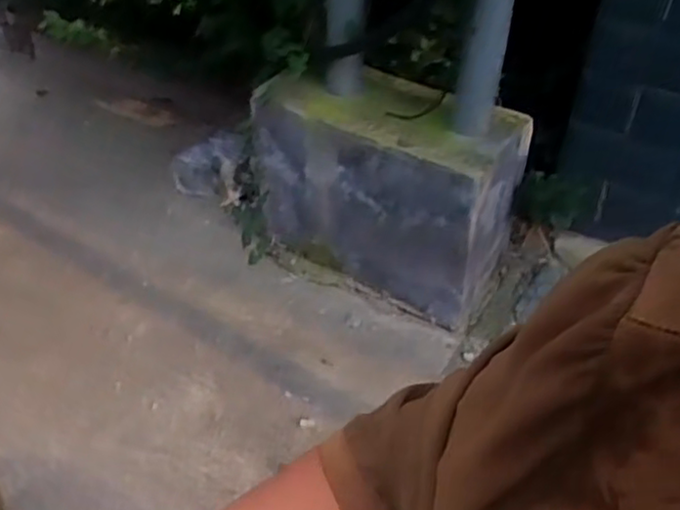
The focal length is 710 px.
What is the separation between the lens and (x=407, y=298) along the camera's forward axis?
1809 millimetres

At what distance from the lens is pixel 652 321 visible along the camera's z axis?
20.9 centimetres

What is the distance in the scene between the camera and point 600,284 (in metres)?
0.234

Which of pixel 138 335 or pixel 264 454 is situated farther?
pixel 138 335

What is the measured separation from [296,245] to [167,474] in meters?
0.690

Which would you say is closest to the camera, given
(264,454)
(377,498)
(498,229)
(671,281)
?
(671,281)

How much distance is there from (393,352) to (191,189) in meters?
0.935

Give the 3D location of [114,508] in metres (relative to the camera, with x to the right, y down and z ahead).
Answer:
(-0.463, 0.521, 1.458)

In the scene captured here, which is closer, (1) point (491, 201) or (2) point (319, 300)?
(1) point (491, 201)

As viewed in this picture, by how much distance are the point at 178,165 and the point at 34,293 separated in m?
0.596

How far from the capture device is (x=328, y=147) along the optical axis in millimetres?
1640

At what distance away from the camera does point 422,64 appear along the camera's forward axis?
1862 mm

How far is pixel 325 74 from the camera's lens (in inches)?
66.54

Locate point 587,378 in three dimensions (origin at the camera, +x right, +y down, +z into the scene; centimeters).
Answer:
(7.7, 3.8, 22.0)

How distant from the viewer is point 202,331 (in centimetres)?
182.8

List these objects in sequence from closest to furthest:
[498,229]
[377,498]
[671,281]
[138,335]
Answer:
[671,281] < [377,498] < [498,229] < [138,335]

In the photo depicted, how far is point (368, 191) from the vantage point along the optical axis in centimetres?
166.3

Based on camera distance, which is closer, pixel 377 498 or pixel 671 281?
pixel 671 281

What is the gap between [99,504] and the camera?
4.799ft

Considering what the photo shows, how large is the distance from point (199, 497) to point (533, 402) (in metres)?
1.363

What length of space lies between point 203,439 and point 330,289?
51.5 cm

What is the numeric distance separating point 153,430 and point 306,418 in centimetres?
35.6

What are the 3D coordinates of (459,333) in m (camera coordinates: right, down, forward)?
(0.294, 0.193, 1.746)
